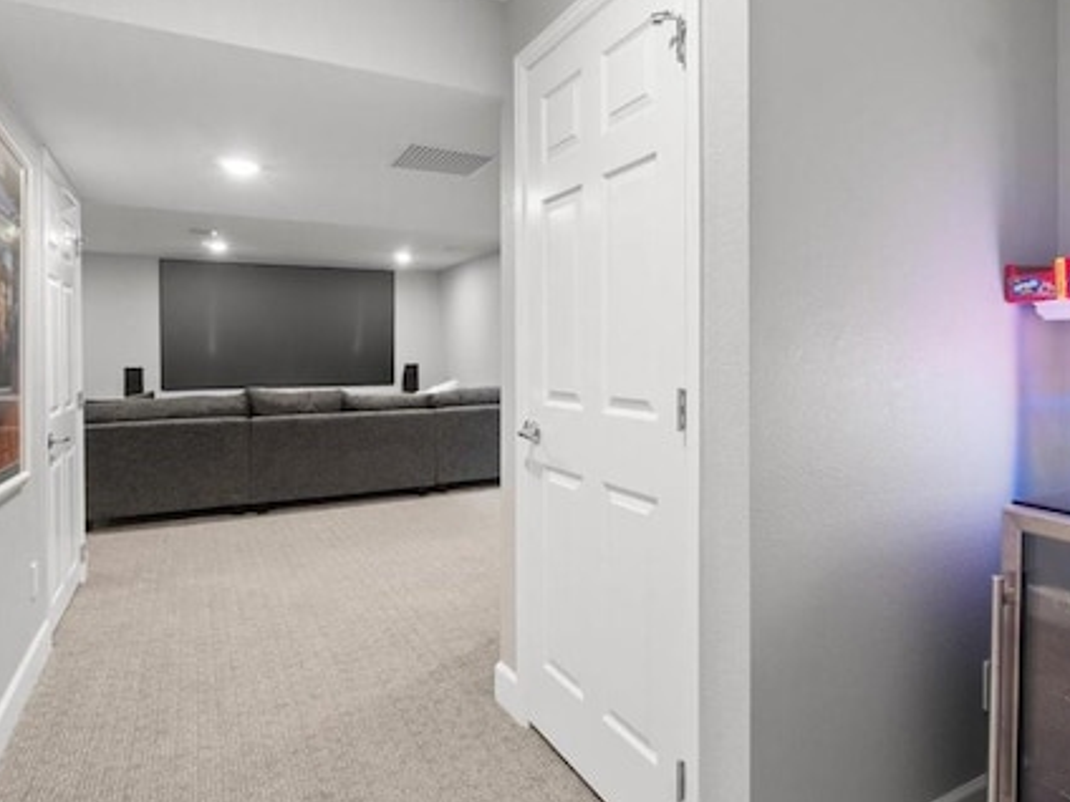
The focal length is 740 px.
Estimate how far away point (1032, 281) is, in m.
1.813
